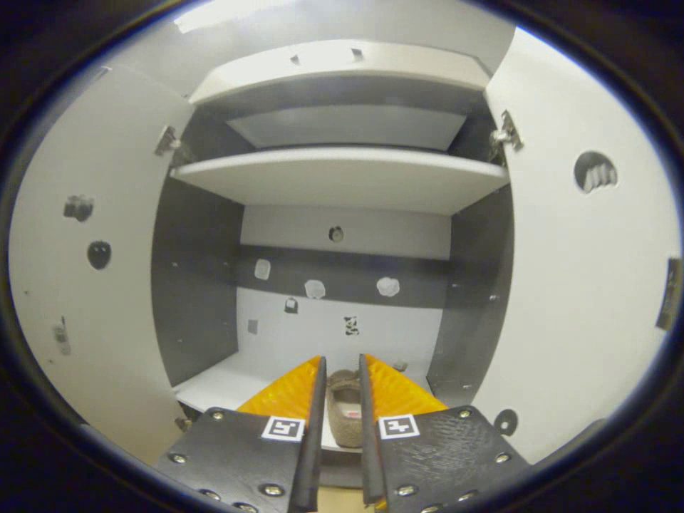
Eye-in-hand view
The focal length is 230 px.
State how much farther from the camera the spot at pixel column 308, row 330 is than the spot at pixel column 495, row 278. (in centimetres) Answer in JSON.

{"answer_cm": 25.6}

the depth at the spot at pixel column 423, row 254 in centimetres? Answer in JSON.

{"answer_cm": 46.6}

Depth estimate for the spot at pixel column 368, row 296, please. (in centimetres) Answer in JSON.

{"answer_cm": 48.0}

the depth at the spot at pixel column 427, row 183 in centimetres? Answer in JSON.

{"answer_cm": 27.8}

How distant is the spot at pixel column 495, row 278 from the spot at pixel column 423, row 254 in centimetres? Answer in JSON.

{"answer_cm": 23.1}

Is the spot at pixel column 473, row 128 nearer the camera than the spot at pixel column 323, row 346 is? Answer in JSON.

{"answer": true}

